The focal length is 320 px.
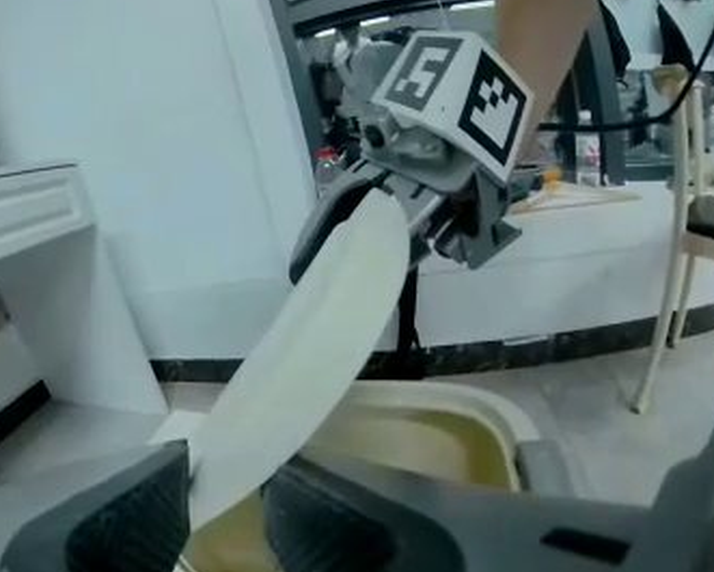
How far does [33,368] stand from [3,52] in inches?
46.27

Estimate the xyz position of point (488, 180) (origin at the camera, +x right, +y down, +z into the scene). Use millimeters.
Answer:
(83, -63, 206)

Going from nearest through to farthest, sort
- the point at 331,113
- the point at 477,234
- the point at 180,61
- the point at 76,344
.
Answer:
the point at 477,234, the point at 180,61, the point at 76,344, the point at 331,113

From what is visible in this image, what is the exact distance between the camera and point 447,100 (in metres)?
0.176

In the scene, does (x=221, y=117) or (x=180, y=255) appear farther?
(x=180, y=255)

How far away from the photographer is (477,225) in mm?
226

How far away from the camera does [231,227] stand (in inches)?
30.36

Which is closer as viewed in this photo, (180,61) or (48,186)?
(48,186)

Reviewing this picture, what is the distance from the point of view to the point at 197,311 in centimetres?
86.7

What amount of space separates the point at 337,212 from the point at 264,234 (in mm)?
548

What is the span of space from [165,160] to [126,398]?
29.01 inches

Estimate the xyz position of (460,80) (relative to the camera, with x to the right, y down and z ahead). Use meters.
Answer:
(0.064, -0.110, 0.172)

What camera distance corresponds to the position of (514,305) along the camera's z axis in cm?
85.2

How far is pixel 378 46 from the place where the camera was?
0.917 m

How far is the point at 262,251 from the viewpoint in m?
0.797

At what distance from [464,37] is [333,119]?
0.933m

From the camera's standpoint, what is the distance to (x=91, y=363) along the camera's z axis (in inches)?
29.64

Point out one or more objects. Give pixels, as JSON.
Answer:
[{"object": "cream plastic trash bin", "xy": [456, 419]}]
